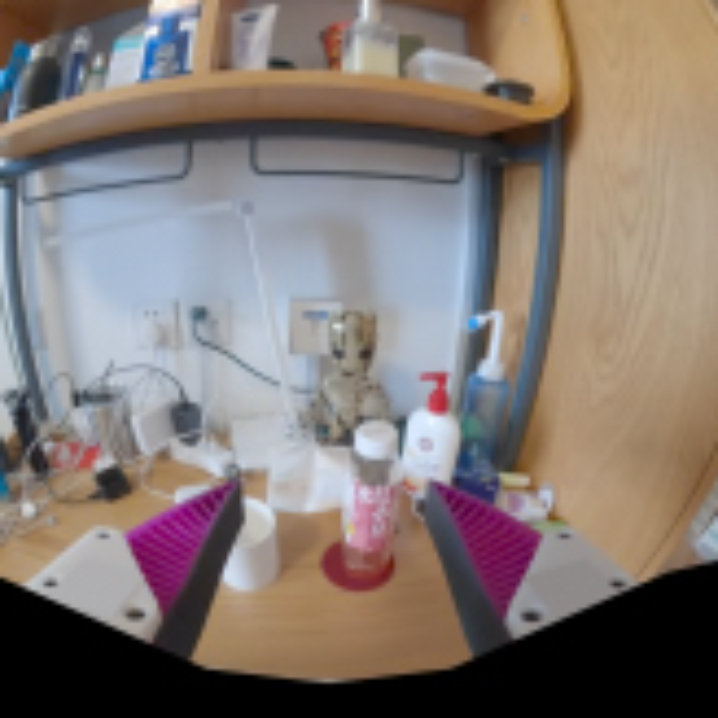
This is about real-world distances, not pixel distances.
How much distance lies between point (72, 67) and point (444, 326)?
0.724 meters

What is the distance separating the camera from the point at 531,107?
32.2 centimetres

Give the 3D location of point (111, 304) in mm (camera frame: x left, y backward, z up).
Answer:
(420, -551, 89)

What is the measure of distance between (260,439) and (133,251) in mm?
376

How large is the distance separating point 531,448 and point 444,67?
1.720ft

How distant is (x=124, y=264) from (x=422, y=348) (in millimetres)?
546

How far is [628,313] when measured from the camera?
347 millimetres

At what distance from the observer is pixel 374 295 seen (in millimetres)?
647

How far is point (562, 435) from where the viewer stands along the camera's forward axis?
469mm

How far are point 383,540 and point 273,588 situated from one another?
0.140m

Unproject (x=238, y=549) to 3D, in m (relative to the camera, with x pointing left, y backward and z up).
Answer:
(0.111, -0.322, -0.184)

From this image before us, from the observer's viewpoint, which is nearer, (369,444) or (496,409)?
(369,444)

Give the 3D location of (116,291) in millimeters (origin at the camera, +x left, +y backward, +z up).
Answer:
(407, -545, 110)

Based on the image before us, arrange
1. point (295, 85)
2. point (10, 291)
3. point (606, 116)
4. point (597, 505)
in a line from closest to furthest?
point (295, 85), point (606, 116), point (597, 505), point (10, 291)

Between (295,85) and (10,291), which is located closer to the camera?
(295,85)

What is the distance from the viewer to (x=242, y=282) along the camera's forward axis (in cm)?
58.9

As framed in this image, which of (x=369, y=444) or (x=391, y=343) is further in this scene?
(x=391, y=343)

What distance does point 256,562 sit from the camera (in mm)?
341

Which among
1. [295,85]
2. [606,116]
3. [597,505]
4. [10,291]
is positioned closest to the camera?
[295,85]

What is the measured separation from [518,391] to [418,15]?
2.147 ft

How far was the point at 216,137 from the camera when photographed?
1.288ft

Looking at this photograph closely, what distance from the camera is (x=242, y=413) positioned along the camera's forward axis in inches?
26.39

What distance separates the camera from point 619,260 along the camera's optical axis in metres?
0.351
